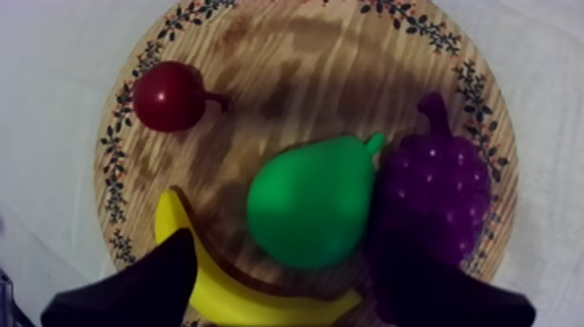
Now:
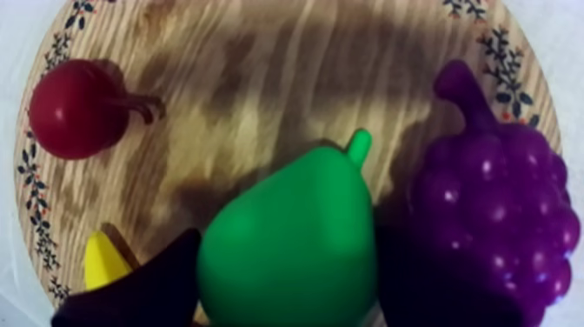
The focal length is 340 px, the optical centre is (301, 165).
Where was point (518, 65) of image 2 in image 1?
[481, 86]
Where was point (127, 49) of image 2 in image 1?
[207, 59]
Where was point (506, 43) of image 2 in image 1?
[473, 71]
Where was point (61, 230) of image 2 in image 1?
[133, 190]
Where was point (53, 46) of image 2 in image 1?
[146, 50]
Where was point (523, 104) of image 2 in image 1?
[484, 114]
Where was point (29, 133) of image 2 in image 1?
[116, 113]
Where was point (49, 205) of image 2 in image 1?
[126, 170]
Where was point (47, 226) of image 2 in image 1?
[120, 187]
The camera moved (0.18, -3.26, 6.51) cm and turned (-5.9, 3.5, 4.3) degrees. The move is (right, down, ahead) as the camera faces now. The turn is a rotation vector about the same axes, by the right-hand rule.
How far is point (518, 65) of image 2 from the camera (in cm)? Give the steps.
Match in image 1: (481, 86)
Lens distortion: too large to triangulate
Depth by eye ≈ 12.3 cm
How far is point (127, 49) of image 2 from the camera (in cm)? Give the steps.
Match in image 1: (207, 59)
Lens distortion: too large to triangulate
Depth by eye ≈ 14.7 cm
